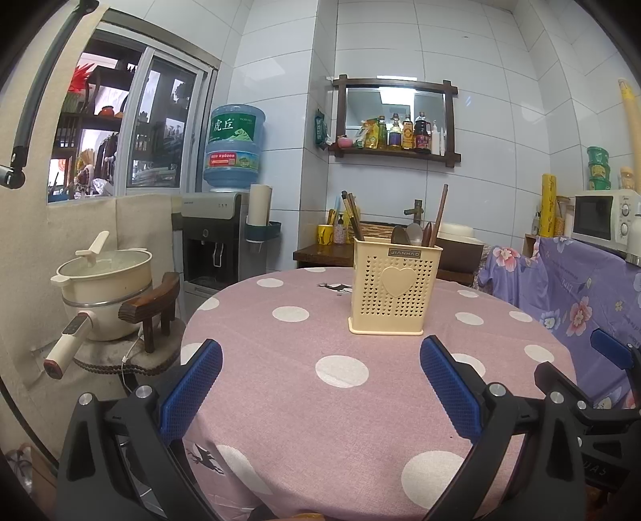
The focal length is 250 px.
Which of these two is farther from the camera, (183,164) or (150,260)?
(183,164)

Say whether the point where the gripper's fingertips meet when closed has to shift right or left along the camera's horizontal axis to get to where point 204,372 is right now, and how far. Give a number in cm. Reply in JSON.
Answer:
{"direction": "left", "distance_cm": 4.7}

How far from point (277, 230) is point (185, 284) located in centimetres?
51.0

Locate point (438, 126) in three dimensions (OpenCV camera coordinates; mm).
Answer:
(691, -837, 1153)

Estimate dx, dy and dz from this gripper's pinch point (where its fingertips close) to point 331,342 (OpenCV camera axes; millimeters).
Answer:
(16, 78, 237)

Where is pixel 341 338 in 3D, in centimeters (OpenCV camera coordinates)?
(3.2, 11.1, 38.3)

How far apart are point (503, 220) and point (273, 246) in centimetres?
133.5

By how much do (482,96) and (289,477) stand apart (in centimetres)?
181.6

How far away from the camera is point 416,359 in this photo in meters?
0.32

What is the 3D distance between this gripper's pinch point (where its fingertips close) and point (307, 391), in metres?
0.16

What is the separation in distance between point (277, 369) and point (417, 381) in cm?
18.1

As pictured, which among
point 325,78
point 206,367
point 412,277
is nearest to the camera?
point 206,367

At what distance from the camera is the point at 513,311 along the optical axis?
1.610ft

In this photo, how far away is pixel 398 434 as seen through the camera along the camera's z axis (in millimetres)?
191

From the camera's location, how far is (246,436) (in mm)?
181

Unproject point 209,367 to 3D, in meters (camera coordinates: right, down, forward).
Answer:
(-0.047, 0.042, 0.090)

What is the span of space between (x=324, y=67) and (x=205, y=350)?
61.60 inches

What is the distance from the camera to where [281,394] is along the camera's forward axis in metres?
0.25

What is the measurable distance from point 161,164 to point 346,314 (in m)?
1.09

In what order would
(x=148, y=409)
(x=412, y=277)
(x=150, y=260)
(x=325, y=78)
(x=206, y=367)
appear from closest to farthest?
(x=148, y=409) → (x=206, y=367) → (x=412, y=277) → (x=150, y=260) → (x=325, y=78)

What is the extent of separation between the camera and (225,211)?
34.99 inches

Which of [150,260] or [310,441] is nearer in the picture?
[310,441]

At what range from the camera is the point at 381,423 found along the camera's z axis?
20.9 centimetres

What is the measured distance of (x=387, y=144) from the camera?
1210 millimetres

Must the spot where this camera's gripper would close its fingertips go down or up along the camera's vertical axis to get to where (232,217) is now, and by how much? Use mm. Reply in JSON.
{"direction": "up", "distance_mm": 232}

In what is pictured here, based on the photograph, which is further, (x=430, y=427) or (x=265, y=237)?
(x=265, y=237)

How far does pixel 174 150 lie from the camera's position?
95.4 centimetres
